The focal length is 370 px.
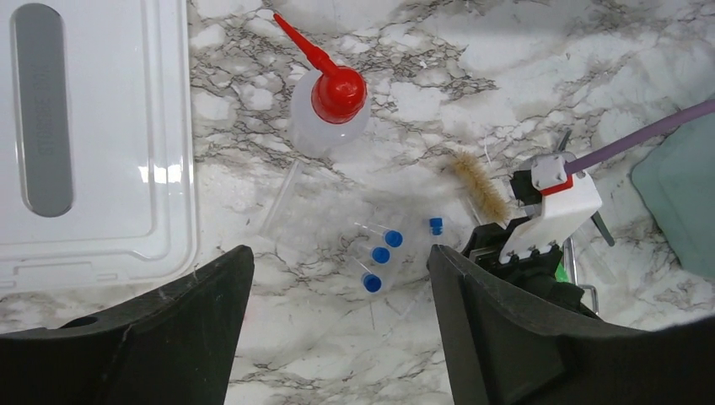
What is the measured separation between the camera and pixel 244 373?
1.145 feet

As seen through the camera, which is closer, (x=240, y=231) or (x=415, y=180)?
(x=240, y=231)

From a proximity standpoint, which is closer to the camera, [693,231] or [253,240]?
[253,240]

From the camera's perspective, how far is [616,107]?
1.454 feet

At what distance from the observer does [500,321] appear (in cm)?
7.9

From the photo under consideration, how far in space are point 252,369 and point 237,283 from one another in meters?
0.265

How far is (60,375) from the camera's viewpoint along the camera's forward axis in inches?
2.07

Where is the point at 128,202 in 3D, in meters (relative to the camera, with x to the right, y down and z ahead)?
(-0.198, -0.003, 0.308)

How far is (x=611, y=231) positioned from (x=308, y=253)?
14.62 inches

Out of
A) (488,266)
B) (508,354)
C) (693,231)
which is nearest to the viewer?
(508,354)

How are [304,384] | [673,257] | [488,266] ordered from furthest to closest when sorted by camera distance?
[673,257] → [304,384] → [488,266]

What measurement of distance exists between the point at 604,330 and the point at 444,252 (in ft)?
0.228

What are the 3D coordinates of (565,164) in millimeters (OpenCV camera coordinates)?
(129, -27, 229)

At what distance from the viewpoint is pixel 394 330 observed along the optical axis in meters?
0.383

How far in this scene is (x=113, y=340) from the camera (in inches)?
2.47

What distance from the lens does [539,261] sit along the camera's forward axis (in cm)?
27.2

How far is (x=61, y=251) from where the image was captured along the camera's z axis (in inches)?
11.73

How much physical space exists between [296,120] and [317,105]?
0.033 metres

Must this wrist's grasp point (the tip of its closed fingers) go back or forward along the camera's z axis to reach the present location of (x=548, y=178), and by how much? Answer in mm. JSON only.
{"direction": "forward", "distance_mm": 77}

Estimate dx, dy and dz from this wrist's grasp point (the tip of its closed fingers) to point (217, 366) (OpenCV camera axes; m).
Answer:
(-0.036, 0.029, -0.039)

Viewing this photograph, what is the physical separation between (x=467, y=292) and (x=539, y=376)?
0.039 m

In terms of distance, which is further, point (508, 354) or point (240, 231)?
point (240, 231)

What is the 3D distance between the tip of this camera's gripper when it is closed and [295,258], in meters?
0.218

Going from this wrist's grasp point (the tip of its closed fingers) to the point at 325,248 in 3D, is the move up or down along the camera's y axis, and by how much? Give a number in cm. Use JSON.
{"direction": "down", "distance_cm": 2.3}

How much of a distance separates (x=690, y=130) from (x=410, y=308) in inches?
15.38

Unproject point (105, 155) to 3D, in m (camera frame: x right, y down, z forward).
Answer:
(-0.214, -0.043, 0.303)

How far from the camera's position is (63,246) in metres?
0.298
